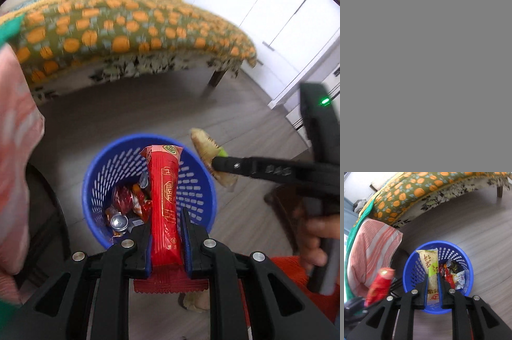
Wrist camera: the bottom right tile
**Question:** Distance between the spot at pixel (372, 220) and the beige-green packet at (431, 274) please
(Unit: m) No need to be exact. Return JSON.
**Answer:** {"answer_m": 0.40}

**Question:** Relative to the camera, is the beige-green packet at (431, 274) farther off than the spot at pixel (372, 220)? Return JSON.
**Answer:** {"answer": false}

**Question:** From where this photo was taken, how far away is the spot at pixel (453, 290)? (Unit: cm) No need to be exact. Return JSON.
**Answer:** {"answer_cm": 7}

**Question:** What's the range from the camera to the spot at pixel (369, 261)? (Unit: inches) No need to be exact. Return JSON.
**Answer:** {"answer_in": 9}

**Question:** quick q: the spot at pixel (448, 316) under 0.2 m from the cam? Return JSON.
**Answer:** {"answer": false}

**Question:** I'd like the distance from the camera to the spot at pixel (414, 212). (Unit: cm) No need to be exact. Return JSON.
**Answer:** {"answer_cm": 49}

